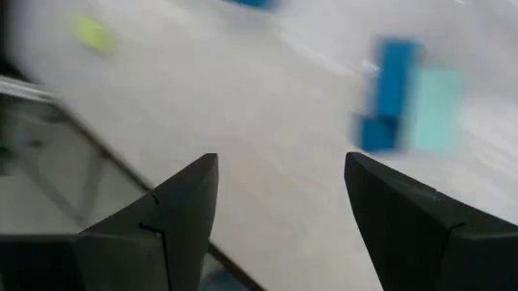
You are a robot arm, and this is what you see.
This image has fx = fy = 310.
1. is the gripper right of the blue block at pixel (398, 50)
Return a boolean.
false
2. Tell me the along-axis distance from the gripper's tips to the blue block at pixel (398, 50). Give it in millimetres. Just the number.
164
